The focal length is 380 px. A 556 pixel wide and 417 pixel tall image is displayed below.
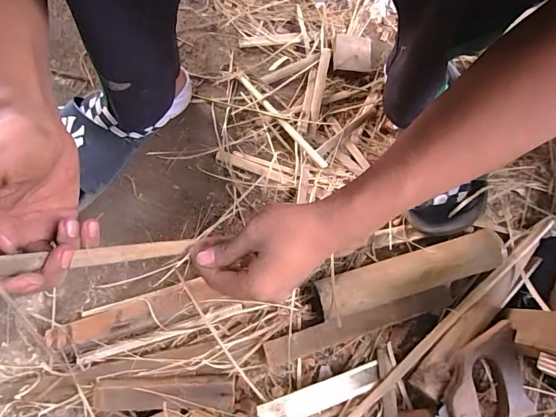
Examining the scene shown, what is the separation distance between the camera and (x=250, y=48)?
63.8 centimetres

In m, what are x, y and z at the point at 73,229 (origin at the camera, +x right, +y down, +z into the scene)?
(-0.153, 0.015, 0.284)

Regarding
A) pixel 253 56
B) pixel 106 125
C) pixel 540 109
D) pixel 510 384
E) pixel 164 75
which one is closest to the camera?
pixel 540 109

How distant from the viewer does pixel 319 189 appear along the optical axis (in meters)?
0.544

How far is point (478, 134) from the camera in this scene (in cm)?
25.6

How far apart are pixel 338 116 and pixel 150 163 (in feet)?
0.972

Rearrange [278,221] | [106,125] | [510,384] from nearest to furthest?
[278,221]
[510,384]
[106,125]

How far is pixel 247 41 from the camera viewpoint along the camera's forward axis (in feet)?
2.068

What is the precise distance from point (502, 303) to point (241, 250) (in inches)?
14.61

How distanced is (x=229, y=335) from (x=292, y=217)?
0.798 ft

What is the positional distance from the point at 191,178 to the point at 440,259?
35.4 centimetres

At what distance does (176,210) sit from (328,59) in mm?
345

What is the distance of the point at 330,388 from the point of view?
0.462 m

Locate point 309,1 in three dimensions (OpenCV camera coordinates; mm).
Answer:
(55, -366, 645)

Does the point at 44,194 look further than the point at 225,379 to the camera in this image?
No

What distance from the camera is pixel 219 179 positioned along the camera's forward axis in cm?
55.1

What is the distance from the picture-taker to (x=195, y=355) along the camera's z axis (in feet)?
1.538

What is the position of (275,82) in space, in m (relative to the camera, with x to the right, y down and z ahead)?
(-0.005, -0.209, 0.614)

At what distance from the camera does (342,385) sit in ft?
1.526

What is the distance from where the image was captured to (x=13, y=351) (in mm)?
476

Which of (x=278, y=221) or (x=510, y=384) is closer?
(x=278, y=221)

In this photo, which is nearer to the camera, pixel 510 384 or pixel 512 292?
pixel 510 384

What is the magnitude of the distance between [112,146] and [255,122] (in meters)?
0.211
